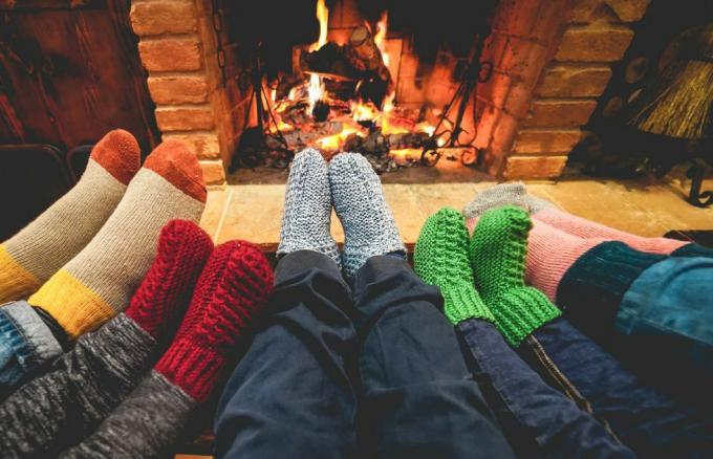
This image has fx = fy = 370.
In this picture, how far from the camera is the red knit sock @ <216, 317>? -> Approx. 37.3 cm.
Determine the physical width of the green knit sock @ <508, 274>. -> Approx. 6.6 cm.
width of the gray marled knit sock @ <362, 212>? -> Approx. 7.6 cm.
